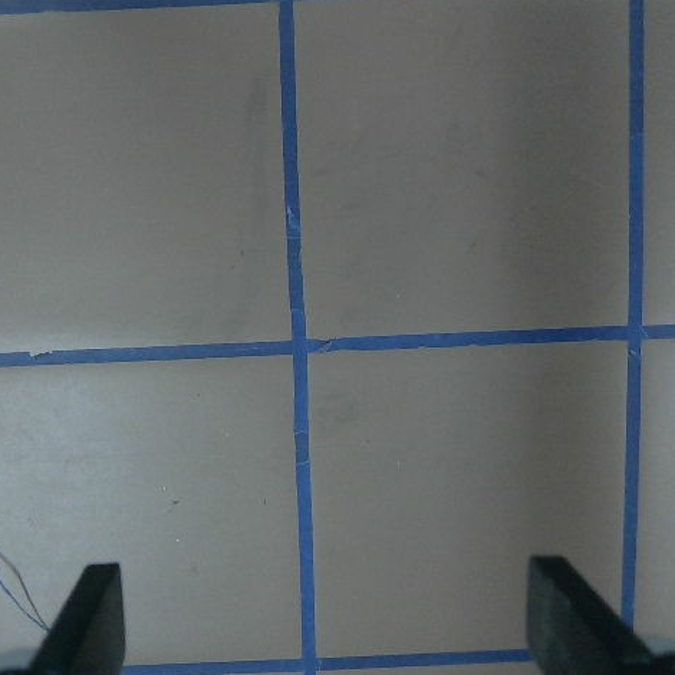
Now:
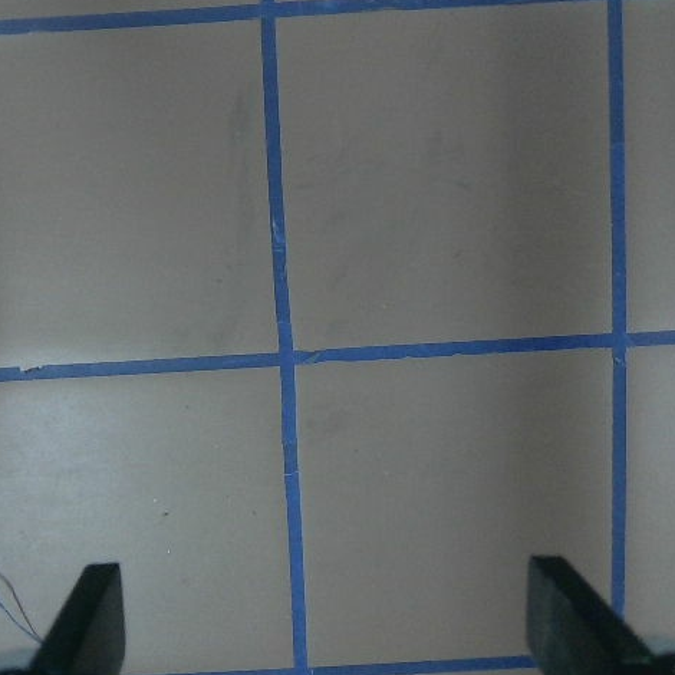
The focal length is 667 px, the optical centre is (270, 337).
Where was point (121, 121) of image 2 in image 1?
[135, 104]
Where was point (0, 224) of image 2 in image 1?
[12, 207]
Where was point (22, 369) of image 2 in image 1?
[31, 354]
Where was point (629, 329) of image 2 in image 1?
[645, 322]
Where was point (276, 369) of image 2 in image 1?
[289, 358]
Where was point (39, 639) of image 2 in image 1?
[44, 631]
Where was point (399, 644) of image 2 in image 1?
[408, 635]
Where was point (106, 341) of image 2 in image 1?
[118, 327]
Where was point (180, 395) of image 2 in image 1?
[191, 383]
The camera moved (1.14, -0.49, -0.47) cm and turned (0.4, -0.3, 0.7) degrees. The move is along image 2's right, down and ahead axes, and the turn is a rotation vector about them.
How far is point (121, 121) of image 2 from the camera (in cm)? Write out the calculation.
Match in image 1: (135, 104)
Lens distortion: small
Without the rotation = (135, 104) rotated by (-0.4, 0.3, -0.7) degrees = (136, 111)
Shift in x = 136 - 121 = 15 px
Pixels from centre = 136 - 270 = -134 px
Depth = (focal length * move right - pixels from centre * move ahead) / shift = (667 * 1.14 - (-134) * (-0.47)) / 15 = (760.38 - 62.98) / 15 = 697.4 / 15 = 46.5 cm
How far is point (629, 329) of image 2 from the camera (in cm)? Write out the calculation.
Match in image 1: (645, 322)
Lens distortion: small
Without the rotation = (645, 322) rotated by (-0.4, 0.3, -0.7) degrees = (649, 322)
Shift in x = 649 - 629 = 20 px
Pixels from centre = 649 - 270 = 379 px
Depth = (focal length * move right - pixels from centre * move ahead) / shift = (667 * 1.14 - 379 * (-0.47)) / 20 = (760.38 - (-178.13)) / 20 = 938.51 / 20 = 46.9 cm
